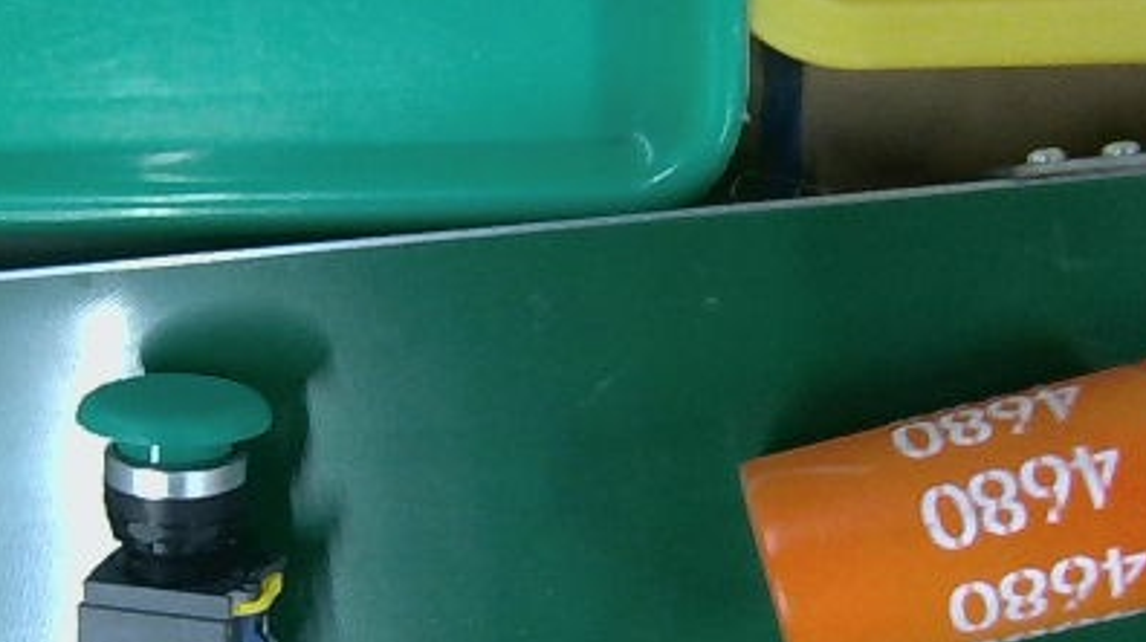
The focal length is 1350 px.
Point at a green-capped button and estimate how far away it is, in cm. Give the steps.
Position in the image: (160, 420)
Edge pixels: (79, 420), (270, 420)
Apparent span = 270 - 79 = 191 px
Actual span ≈ 3.7 cm
Distance = focal length × actual span / apparent span = 1350 × 3.7 / 191 = 26.2 cm
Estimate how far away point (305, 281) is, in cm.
28.5
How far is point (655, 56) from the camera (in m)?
0.32
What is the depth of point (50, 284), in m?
0.29
